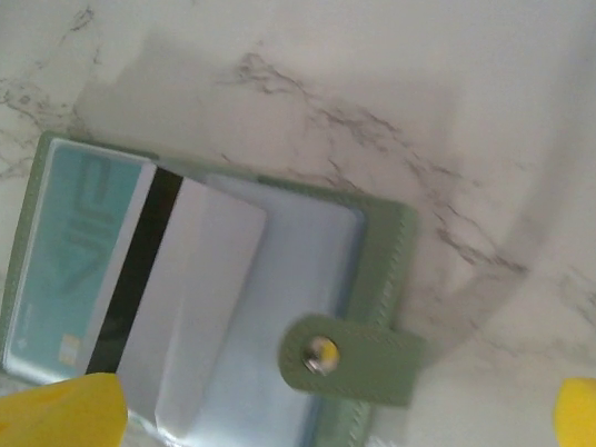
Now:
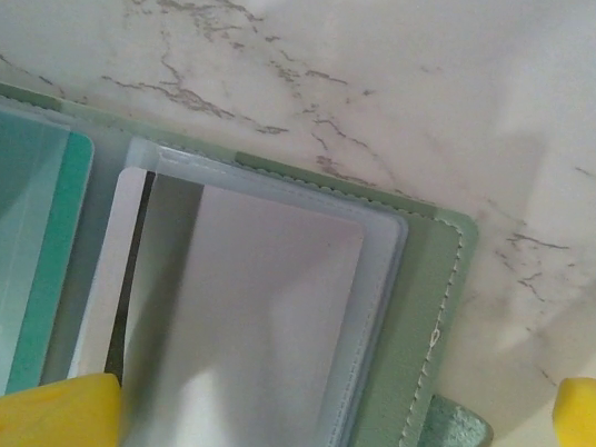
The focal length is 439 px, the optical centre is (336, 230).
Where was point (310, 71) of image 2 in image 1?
[434, 167]
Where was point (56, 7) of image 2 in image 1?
[259, 122]
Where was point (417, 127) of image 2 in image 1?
[515, 210]
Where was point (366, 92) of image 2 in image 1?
[475, 184]
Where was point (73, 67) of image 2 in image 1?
[268, 162]
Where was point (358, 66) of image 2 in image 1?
[470, 163]
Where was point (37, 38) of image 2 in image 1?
[246, 143]
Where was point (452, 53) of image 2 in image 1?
[543, 155]
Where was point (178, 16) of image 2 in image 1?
[340, 128]
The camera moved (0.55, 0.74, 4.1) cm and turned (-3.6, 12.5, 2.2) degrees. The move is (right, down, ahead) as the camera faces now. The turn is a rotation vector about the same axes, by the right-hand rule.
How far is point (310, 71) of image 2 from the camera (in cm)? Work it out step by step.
In image 1: (434, 167)
Lens distortion: small
Corrected for the turn = (434, 167) rotated by (3.6, -12.5, -2.2) degrees = (334, 138)
Disparity in y = 138 - 71 = 67 px
Pixels from centre = 138 - 230 = -92 px
Depth = (focal length · move down - pixels from centre · move ahead) / disparity = (439 · 0.74 - (-92) · 4.1) / 67 = (324.86 - (-377.2)) / 67 = 702.06 / 67 = 10.5 cm
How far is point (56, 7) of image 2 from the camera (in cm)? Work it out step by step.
In image 1: (259, 122)
Lens distortion: small
Corrected for the turn = (259, 122) rotated by (3.6, -12.5, -2.2) degrees = (147, 89)
Disparity in x = 147 - 56 = 91 px
Pixels from centre = 147 - 336 = -189 px
Depth = (focal length · move right - pixels from centre · move ahead) / disparity = (439 · 0.55 - (-189) · 4.1) / 91 = (241.45 - (-774.9)) / 91 = 1016.35 / 91 = 11.2 cm
